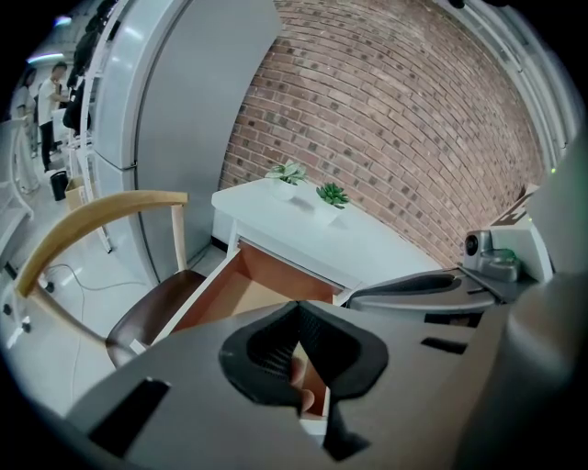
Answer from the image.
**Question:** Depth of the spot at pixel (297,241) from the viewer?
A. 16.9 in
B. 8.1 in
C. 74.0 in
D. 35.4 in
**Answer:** B.

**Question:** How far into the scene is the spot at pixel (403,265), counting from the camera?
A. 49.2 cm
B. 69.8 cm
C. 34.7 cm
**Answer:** C.

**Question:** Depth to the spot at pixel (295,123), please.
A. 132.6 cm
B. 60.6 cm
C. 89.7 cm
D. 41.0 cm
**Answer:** B.

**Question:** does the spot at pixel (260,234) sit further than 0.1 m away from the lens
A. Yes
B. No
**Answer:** A.

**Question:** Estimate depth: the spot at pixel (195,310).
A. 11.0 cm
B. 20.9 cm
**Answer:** B.

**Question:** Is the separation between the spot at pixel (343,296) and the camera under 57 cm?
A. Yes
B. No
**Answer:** A.

